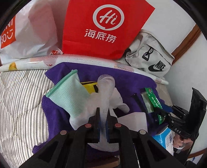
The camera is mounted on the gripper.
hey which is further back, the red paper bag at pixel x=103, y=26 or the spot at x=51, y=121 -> the red paper bag at pixel x=103, y=26
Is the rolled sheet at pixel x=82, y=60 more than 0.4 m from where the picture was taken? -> no
